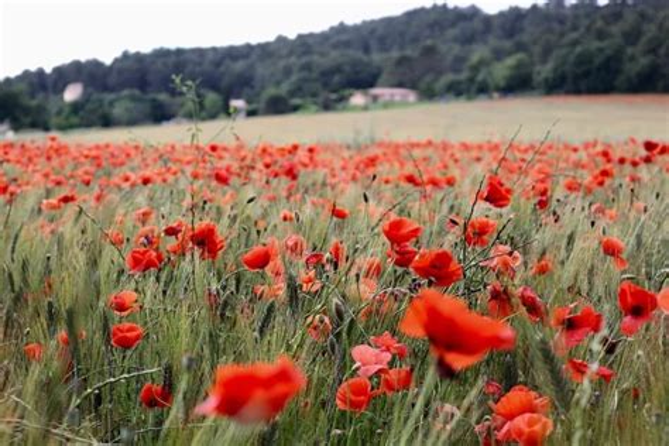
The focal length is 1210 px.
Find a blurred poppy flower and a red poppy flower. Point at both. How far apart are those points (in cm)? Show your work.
Blurred poppy flower: at (253, 391), depth ≈ 76.2 cm
Red poppy flower: at (455, 329), depth ≈ 82.3 cm
Gap across the image ≈ 13.8 cm
Depth gap = 82.3 - 76.2 = 6.1 cm
Distance = √(gap across the image² + depth gap²) = √(13.8² + 6.1²) = 15.1 cm
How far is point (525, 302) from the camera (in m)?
1.206
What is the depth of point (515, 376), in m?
1.233
